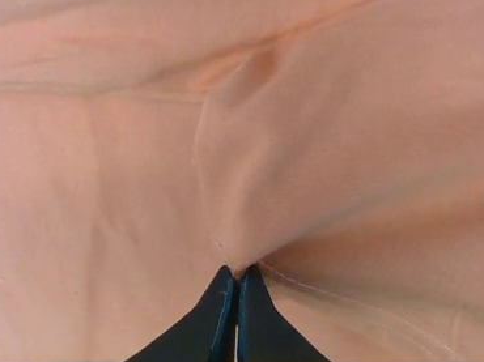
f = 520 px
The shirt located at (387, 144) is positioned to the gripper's right.
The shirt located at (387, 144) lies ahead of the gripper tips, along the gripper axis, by 3.0 centimeters.
